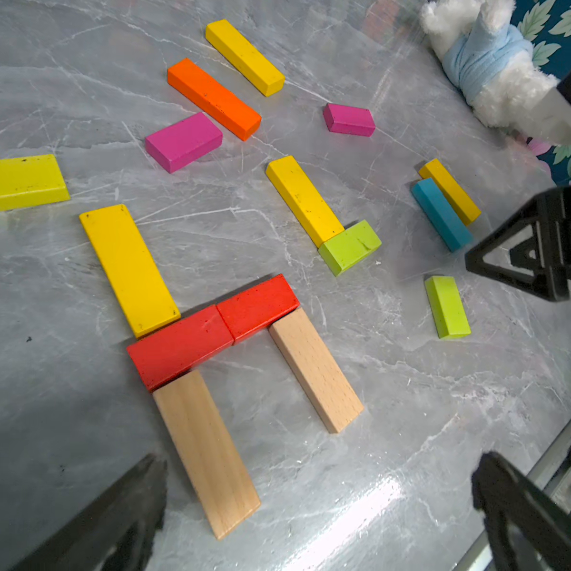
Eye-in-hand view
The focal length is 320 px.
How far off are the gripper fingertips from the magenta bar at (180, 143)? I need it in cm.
The fingertips are 27.5 cm from the magenta bar at (180, 143).
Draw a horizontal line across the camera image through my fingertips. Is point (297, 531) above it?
No.
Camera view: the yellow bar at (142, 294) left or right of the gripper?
Looks like left.
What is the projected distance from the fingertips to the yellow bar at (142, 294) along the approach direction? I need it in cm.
Roughly 12.8 cm.
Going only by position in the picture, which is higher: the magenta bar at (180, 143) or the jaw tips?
The magenta bar at (180, 143) is higher in the picture.
